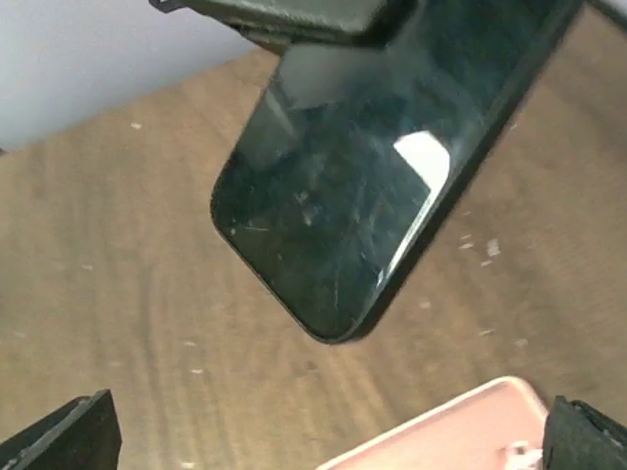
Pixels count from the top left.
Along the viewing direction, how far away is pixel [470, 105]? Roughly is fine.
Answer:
12 centimetres
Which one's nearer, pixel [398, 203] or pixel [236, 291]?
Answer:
Pixel [398, 203]
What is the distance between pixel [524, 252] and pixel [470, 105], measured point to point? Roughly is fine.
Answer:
32 centimetres
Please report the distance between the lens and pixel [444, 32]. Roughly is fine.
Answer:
12 centimetres
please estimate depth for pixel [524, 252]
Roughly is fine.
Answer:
41 centimetres
